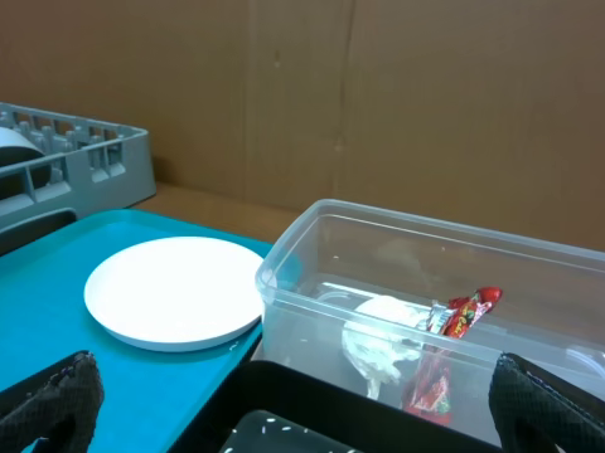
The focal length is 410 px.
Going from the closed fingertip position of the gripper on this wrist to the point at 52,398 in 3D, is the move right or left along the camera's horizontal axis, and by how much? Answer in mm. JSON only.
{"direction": "left", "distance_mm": 45}

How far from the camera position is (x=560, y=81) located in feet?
1.585

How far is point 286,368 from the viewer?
11.32 inches

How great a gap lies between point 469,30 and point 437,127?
120 mm

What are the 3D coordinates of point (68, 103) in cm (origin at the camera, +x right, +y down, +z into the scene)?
(-43.6, -22.9, 74.7)

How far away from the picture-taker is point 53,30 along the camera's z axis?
2.277ft

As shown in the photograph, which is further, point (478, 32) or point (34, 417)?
point (478, 32)

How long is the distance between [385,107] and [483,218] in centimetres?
20.7

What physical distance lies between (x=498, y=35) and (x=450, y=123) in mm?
113

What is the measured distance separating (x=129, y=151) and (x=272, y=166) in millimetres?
225

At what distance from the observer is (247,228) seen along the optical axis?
0.595 meters

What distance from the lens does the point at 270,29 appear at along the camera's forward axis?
1.866ft

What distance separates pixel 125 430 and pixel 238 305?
0.155 m

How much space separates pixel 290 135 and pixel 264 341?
0.378 m

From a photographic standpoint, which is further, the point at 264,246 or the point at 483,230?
the point at 264,246

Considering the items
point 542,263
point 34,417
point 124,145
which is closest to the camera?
point 34,417

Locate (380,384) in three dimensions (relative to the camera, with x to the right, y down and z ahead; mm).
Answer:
(55, 113, 294)

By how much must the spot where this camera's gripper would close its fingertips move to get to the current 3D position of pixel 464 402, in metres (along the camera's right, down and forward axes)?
(0.109, 0.082, 0.177)

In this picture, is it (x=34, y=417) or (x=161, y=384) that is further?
(x=161, y=384)

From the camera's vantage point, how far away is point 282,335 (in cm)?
31.0

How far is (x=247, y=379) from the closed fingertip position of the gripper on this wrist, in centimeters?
21.7

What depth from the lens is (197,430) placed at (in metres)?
0.252

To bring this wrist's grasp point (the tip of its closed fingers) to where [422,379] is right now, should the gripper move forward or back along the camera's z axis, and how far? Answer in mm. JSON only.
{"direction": "forward", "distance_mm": 183}

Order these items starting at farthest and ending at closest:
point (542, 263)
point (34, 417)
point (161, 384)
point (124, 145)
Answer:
point (124, 145), point (542, 263), point (161, 384), point (34, 417)

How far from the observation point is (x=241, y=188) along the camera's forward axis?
688 mm

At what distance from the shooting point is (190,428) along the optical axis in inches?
9.75

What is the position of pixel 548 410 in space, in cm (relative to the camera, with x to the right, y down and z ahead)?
(4.5, 3.4, 7.5)
